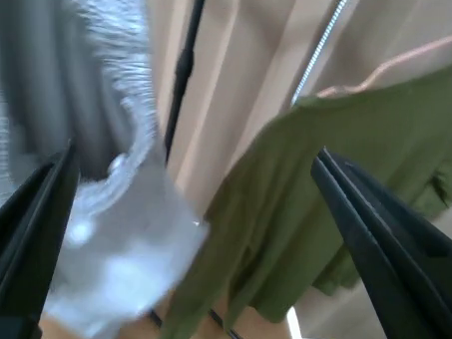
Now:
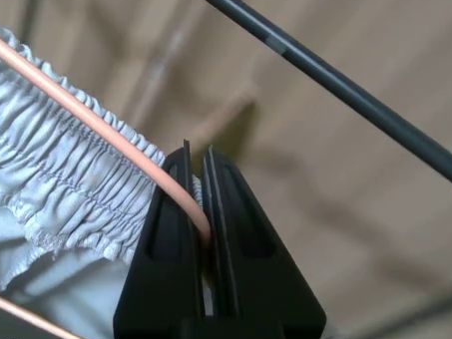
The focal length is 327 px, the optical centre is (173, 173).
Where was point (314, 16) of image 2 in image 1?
out of view
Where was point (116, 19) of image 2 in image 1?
[275, 6]
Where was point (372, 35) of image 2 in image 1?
out of view
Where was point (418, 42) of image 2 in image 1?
out of view
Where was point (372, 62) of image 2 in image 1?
out of view
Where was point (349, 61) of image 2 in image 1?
out of view
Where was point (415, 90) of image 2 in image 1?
out of view
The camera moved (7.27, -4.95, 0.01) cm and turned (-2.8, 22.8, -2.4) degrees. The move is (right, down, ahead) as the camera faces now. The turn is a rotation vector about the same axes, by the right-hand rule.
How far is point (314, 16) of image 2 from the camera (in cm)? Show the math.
Match in image 1: out of view, so can't triangulate
Depth ≈ 55.5 cm
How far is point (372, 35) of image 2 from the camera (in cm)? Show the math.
Match in image 1: out of view, so can't triangulate
Depth ≈ 53.8 cm
